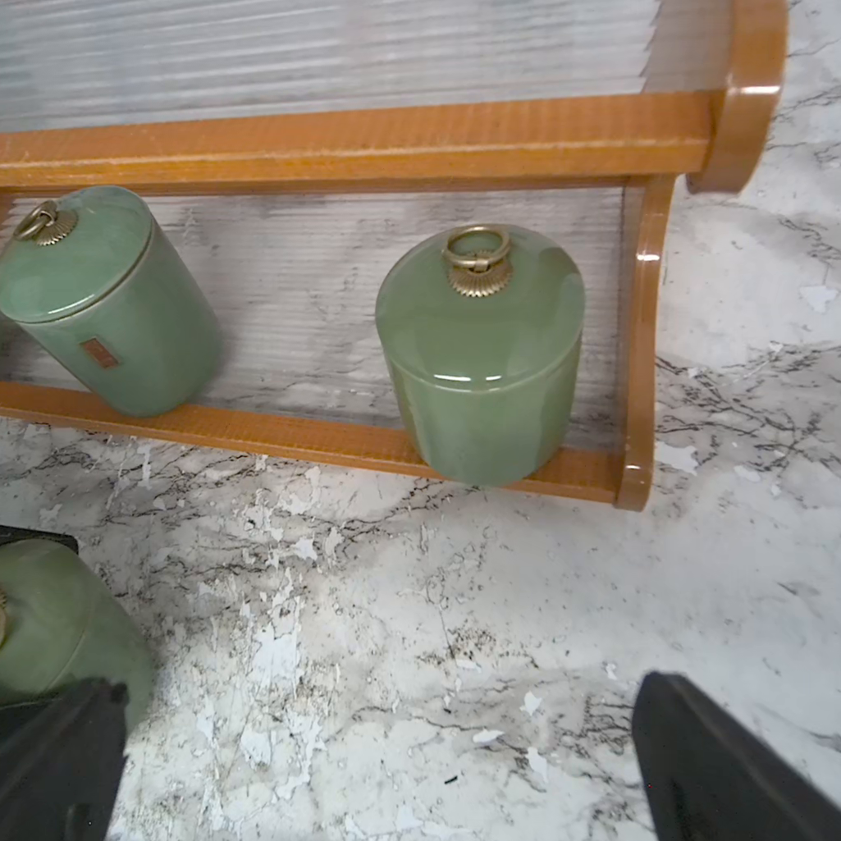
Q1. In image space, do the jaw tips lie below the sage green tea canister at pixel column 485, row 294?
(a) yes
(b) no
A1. a

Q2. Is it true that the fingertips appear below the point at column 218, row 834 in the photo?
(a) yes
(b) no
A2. b

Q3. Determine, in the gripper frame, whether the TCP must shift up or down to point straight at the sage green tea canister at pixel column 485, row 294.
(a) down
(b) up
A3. b

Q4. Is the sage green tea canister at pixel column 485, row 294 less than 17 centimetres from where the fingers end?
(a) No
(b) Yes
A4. b

